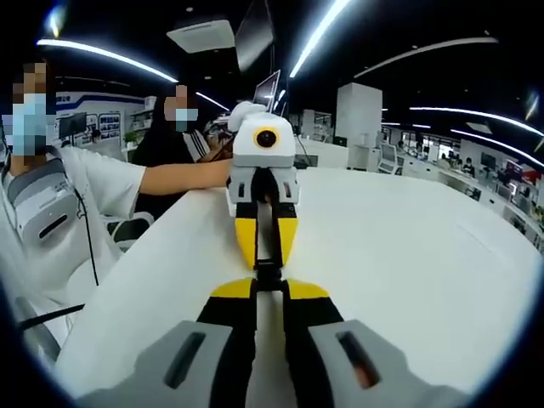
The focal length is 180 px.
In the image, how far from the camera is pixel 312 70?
3.71 meters

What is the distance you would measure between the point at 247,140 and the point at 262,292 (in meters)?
0.15

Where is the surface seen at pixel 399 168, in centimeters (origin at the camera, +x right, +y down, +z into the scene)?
(227.4, -60.0, 254.6)

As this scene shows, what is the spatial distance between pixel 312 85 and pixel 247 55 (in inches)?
201.01

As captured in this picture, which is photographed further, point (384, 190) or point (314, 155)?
point (314, 155)

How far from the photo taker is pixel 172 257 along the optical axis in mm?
160

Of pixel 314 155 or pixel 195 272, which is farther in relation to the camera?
pixel 314 155

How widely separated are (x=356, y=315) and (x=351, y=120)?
503.4cm

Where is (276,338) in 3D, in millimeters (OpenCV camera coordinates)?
(4, 88, 91)

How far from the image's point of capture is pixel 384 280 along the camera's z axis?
0.13 m

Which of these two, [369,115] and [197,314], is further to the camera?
[369,115]

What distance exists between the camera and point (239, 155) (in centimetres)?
18.5

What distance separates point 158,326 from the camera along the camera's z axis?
8.4cm

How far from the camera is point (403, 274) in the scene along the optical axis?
0.443ft

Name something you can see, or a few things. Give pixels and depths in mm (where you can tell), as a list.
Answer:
- white sleeve (93,183)
- buckle (268,274): 143 mm
- tabletop (408,255): 161 mm

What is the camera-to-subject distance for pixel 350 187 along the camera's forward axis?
1.361 ft

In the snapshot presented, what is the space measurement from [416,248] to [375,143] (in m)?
4.39

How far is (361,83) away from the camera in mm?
3761
